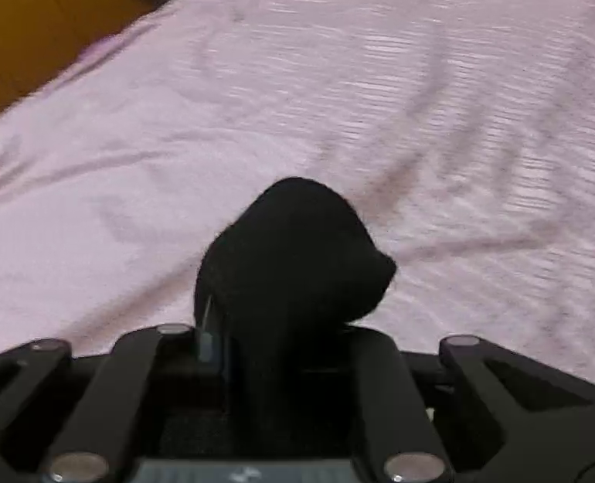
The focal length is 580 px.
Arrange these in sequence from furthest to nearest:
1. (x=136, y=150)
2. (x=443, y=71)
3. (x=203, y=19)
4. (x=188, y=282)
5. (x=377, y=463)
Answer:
(x=203, y=19), (x=136, y=150), (x=443, y=71), (x=188, y=282), (x=377, y=463)

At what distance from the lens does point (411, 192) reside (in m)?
0.36

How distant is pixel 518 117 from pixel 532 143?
31 millimetres

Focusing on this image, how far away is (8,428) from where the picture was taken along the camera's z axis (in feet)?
0.21

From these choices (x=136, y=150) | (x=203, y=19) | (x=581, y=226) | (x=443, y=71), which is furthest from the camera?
(x=203, y=19)

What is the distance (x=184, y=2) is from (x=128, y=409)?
4.547 feet

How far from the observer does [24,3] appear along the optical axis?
235.5 centimetres

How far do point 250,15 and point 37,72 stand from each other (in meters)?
2.04

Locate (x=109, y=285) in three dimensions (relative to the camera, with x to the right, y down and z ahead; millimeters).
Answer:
(-140, 35, 415)

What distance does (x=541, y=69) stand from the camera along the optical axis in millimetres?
382

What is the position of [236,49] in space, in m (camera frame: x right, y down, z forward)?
(-0.087, -0.275, 0.794)

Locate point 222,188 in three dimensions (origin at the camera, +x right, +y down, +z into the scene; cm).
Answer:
(-6.1, -4.4, 46.7)

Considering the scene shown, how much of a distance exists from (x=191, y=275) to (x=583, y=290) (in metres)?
0.24

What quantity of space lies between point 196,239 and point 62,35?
8.328ft

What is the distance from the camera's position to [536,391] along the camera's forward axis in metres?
0.08

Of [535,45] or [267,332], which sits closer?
[267,332]

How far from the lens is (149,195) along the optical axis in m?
0.53

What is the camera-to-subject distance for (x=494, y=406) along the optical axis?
2.85 inches

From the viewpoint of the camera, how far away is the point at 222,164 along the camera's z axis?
50.1 cm

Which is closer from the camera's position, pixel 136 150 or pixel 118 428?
pixel 118 428

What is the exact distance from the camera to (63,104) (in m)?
1.02

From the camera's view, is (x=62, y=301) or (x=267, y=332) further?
(x=62, y=301)
